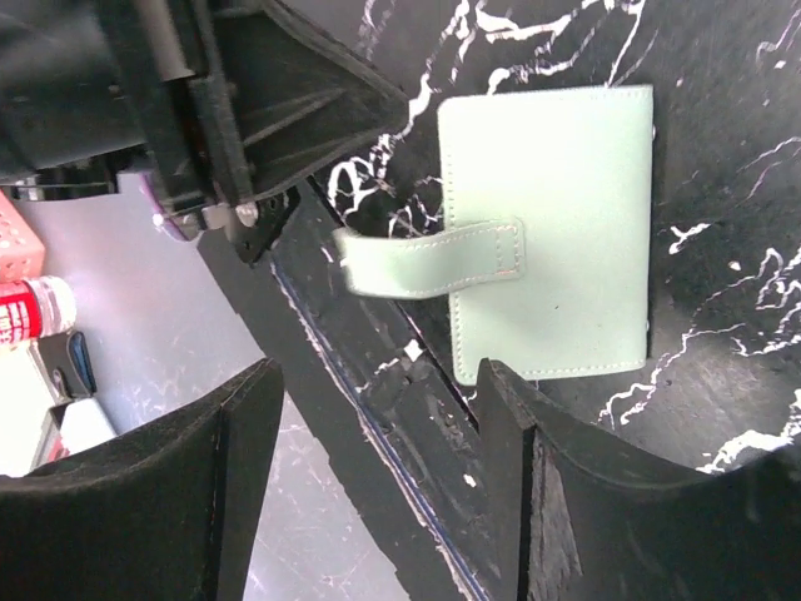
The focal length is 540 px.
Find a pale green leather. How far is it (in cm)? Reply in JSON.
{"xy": [417, 268], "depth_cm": 18.3}
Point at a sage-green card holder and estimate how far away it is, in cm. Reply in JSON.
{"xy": [535, 259], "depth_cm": 20.7}
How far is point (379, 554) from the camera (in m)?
0.346
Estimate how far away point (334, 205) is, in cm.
30.9
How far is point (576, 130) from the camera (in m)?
0.194
